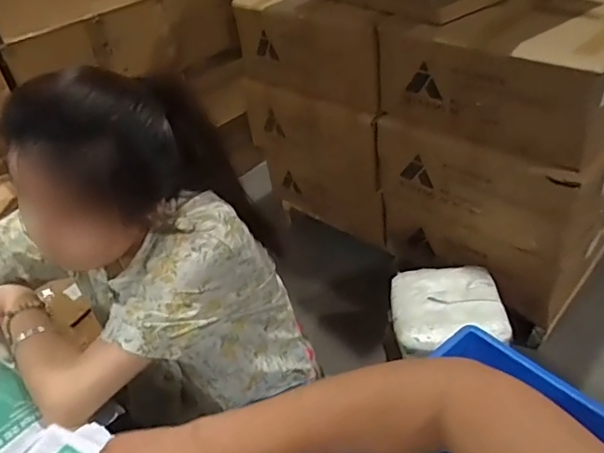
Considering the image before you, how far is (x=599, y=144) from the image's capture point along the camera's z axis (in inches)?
42.67

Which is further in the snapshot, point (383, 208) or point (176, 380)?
point (383, 208)

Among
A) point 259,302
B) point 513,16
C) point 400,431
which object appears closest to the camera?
point 400,431

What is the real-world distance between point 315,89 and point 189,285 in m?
0.943

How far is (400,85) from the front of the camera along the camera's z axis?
1.280 m

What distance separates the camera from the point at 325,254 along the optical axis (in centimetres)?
195.6

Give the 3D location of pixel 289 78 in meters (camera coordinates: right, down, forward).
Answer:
(-0.033, -0.425, 1.533)

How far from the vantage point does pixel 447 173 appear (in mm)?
1287

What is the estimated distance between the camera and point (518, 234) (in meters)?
1.239

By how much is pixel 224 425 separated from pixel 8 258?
0.528m

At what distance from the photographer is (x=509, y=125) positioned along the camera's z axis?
3.752 feet

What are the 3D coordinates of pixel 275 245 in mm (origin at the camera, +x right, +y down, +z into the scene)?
(-98, 75, 2025)

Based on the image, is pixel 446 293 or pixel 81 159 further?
pixel 446 293

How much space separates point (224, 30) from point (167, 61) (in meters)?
0.286

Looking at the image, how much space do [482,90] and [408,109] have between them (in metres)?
0.201

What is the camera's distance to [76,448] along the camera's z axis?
0.520 meters

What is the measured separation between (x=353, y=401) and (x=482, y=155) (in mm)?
917

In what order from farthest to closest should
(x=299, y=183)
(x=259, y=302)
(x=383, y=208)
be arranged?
1. (x=299, y=183)
2. (x=383, y=208)
3. (x=259, y=302)

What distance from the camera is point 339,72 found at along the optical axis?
54.58 inches

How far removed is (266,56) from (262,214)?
0.623 metres

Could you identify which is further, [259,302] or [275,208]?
[275,208]

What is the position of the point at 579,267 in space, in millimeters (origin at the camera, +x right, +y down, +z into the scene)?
(701, 103, 1301)

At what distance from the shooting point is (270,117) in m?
1.680
